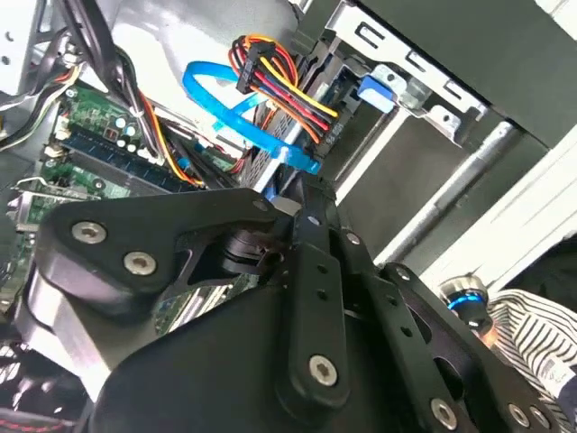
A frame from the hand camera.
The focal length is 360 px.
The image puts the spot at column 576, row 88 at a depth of 0.151 meters.
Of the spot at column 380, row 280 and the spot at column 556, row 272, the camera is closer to the spot at column 380, row 280.
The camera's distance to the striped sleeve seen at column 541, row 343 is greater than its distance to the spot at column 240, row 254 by 0.566 meters.
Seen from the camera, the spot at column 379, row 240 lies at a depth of 0.218 meters.
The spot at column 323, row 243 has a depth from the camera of 0.112 meters.
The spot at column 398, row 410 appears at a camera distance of 0.069 meters.
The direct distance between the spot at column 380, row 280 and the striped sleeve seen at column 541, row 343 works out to 0.769 meters.
